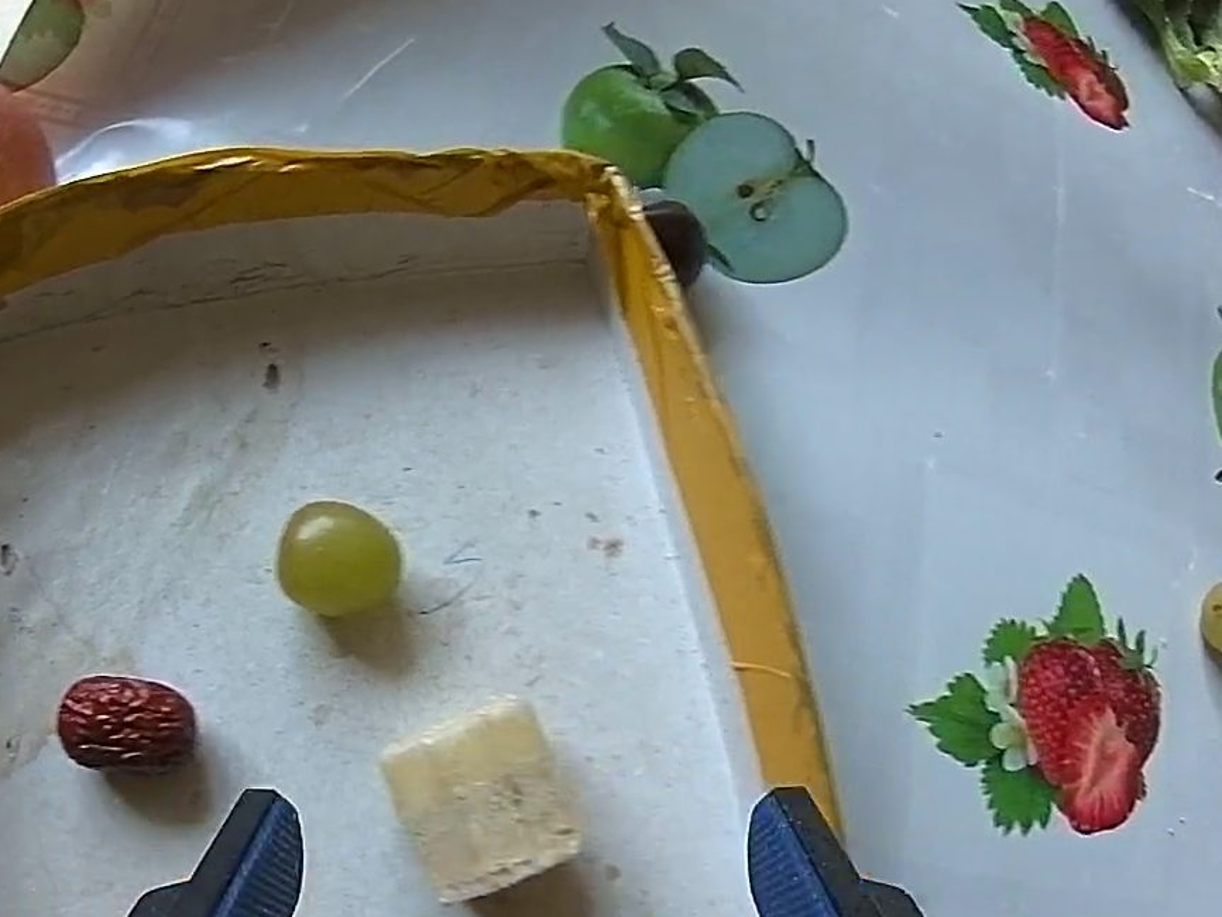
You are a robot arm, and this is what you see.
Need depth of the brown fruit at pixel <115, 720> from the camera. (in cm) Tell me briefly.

The depth is 15.9 cm.

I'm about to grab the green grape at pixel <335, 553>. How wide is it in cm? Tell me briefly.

Approximately 2.6 cm.

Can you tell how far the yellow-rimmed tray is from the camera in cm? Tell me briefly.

The camera is 19.3 cm from the yellow-rimmed tray.

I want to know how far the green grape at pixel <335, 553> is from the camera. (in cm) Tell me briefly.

Roughly 17.4 cm.

